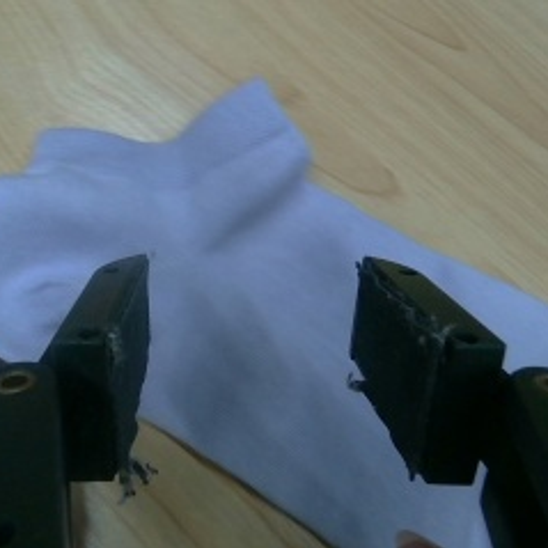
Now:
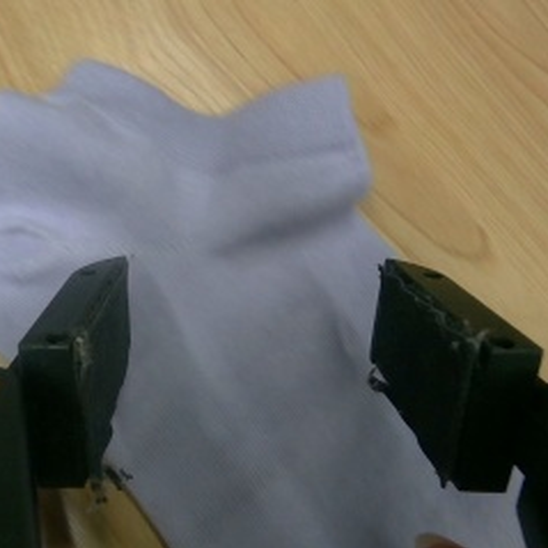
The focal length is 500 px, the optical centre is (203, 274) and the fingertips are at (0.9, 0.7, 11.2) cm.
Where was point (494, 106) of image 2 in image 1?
[385, 69]
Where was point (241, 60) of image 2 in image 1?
[166, 63]
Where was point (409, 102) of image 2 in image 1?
[313, 76]
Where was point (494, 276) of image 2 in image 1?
[403, 207]
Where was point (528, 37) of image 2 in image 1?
[406, 9]
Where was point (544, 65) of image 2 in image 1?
[423, 30]
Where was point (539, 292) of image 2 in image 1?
[444, 215]
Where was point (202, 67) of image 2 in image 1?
[134, 73]
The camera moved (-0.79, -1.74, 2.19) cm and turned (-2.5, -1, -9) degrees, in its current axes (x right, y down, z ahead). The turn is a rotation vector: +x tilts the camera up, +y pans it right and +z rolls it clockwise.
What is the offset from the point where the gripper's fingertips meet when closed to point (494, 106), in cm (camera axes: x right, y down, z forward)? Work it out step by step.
Match in image 1: (385, 69)
Lens distortion: small
Without the rotation = (385, 69) rotated by (2.5, 1, 9) degrees = (431, 74)
Shift in x = 431 - 494 = -63 px
Pixels from centre = 431 - 203 = 228 px
Depth = (focal length * move right - pixels from centre * move ahead) / shift = (500 * (-0.79) - 228 * 2.19) / (-63) = (-395 - 499.32) / (-63) = -894.32 / (-63) = 14.2 cm
Right of the camera = (x - centre x) * depth / focal length = (494 - 203) * 14.2 / 500 = 8.3 cm
Down from the camera = (y - centre y) * depth / focal length = (106 - 274) * 14.2 / 500 = -4.8 cm
Offset = (right, down, depth) - fingertips = (8.3, -4.8, 14.2) - (0.9, 0.7, 11.2) = (7.4, -5.5, 3.0) cm
Between the fingers? no
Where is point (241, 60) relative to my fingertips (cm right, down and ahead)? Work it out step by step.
Match in image 1: (166, 63)
Lens distortion: small
Without the rotation = (166, 63) rotated by (2.5, 1, 9) degrees = (210, 34)
Shift in x = 210 - 241 = -31 px
Pixels from centre = 210 - 203 = 7 px
Depth = (focal length * move right - pixels from centre * move ahead) / shift = (500 * (-0.79) - 7 * 2.19) / (-31) = (-395 - 15.33) / (-31) = -410.33 / (-31) = 13.2 cm
Right of the camera = (x - centre x) * depth / focal length = (241 - 203) * 13.2 / 500 = 1.0 cm
Down from the camera = (y - centre y) * depth / focal length = (60 - 274) * 13.2 / 500 = -5.6 cm
Offset = (right, down, depth) - fingertips = (1.0, -5.6, 13.2) - (0.9, 0.7, 11.2) = (0.1, -6.3, 2.0) cm
Between the fingers? no
